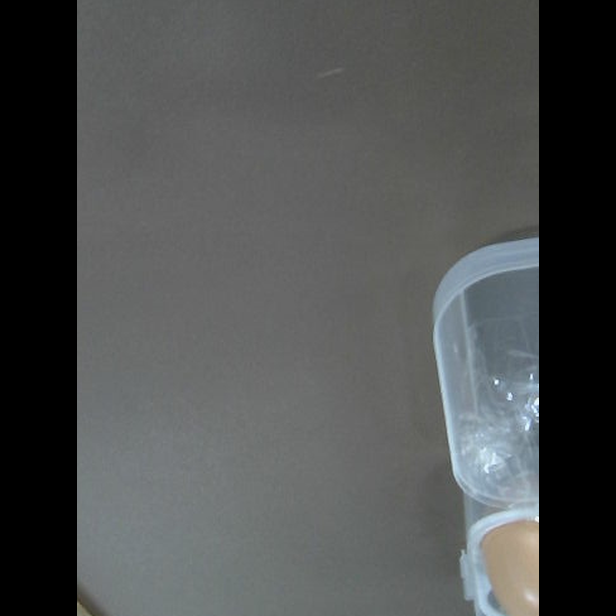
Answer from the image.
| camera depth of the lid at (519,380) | 22 cm |
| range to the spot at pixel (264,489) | 28 cm |
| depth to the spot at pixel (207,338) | 23 cm |
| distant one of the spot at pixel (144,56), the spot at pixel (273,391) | the spot at pixel (273,391) |
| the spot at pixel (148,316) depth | 22 cm |
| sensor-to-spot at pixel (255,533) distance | 31 cm |
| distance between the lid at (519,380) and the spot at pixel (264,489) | 13 cm |
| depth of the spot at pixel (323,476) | 27 cm |
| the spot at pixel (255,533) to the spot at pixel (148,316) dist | 15 cm |
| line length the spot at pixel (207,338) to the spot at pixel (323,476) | 9 cm |
